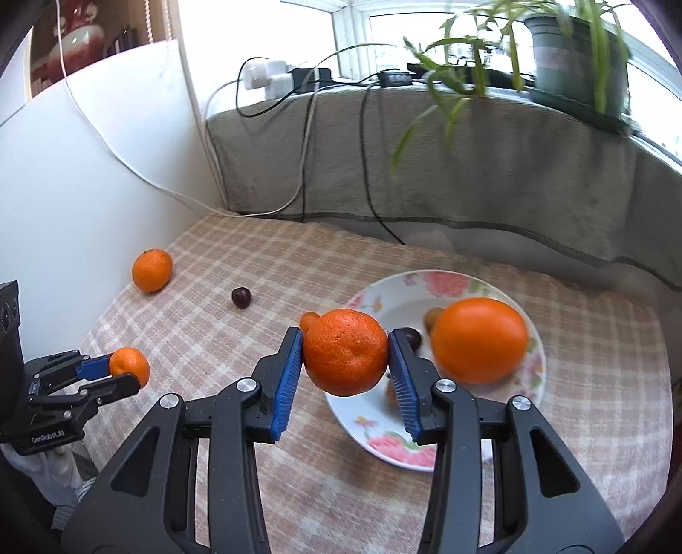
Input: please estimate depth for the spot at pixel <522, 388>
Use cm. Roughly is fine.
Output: 15 centimeters
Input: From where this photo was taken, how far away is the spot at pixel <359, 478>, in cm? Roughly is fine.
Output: 14 centimeters
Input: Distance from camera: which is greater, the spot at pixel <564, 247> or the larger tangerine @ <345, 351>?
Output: the spot at pixel <564, 247>
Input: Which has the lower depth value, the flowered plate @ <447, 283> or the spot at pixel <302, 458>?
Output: the spot at pixel <302, 458>
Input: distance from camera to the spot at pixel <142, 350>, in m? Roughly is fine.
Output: 0.24 meters
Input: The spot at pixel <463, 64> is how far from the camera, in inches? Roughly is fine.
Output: 11 inches
